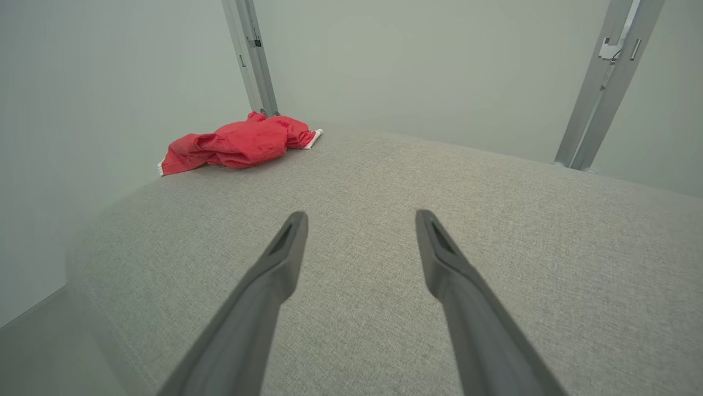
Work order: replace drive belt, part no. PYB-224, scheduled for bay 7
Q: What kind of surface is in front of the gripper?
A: A flat, speckled grey surface
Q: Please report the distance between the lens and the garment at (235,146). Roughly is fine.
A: 15 inches
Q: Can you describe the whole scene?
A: Two dark grey gripper fingers reach over a mostly empty, speckled grey surface. A bunched-up red fabric item with white edging lies near the back left. Behind it are plain pale panels and grey metal posts.
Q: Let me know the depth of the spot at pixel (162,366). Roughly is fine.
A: 9 inches
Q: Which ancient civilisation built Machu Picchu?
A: Machu Picchu was built by the Inca.
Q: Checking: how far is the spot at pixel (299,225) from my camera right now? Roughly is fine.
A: 4 inches
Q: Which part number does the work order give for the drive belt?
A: The part number for the drive belt is PYB-224.
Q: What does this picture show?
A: A crumpled red cloth with white edges lies toward the back left of a grey surface, with two gripper fingers in the foreground.
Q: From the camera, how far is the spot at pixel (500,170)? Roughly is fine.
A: 15 inches
